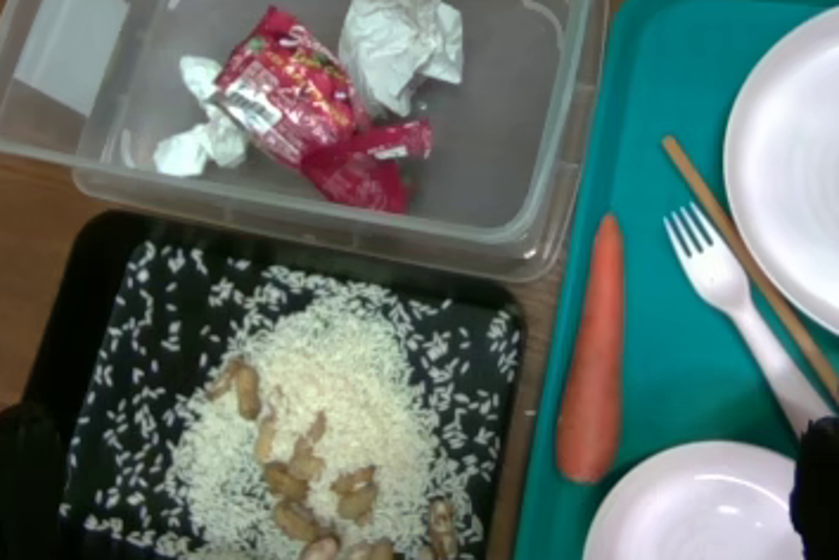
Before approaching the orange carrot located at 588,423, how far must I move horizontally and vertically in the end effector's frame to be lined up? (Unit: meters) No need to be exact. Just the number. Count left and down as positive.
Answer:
[-0.07, 0.19]
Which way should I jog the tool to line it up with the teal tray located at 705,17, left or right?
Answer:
right
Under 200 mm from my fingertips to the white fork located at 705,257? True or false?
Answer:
False.
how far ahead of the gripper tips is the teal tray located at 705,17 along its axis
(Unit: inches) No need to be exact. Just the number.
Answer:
14
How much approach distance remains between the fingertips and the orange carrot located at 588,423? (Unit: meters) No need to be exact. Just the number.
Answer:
0.20
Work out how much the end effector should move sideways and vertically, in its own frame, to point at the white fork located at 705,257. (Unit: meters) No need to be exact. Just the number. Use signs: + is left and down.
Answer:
[-0.14, 0.13]
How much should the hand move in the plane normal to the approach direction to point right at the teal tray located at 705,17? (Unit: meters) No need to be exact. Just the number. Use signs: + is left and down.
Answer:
[-0.15, 0.04]
